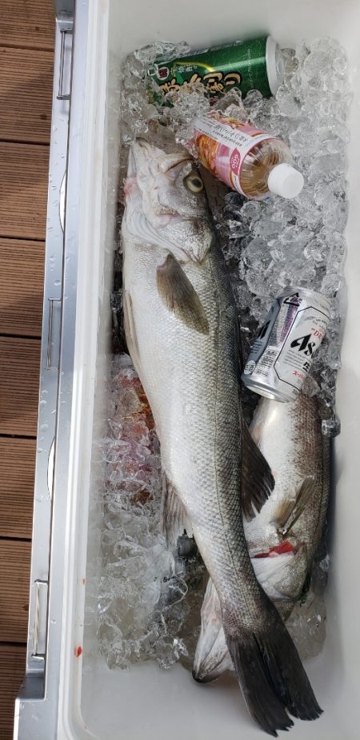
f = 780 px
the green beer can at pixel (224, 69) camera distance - 35in.
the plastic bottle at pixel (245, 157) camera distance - 32in.
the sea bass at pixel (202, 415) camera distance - 32in.
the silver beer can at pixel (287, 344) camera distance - 32in.
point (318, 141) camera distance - 35in.
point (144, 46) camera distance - 36in.
